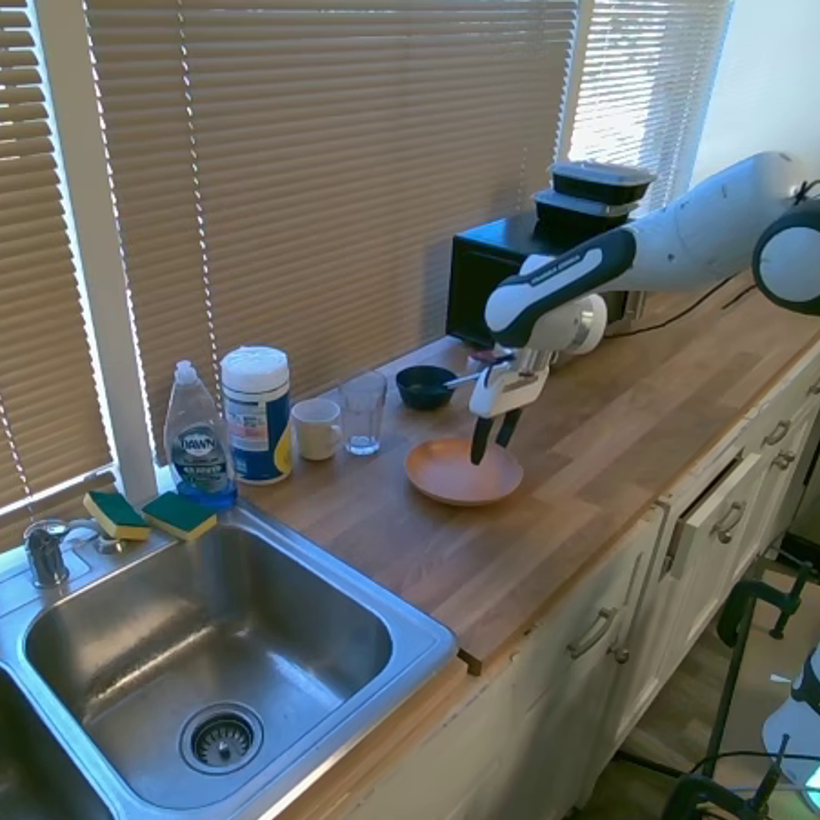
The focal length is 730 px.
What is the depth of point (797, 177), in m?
0.731
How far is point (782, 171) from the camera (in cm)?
73.2
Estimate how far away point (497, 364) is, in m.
1.125
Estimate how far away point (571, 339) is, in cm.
103.3
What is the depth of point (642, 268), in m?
0.856
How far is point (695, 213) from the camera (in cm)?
79.7
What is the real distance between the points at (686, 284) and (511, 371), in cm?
32.2
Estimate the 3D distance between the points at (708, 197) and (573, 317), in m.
0.258
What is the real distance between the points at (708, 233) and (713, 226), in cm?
1.0
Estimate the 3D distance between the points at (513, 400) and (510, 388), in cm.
3.4
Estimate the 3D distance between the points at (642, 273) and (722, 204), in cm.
11.4
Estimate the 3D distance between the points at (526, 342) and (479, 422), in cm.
19.7
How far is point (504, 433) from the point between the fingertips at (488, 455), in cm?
5.2
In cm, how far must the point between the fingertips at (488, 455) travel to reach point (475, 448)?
5.7
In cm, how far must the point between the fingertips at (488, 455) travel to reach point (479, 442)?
6.5
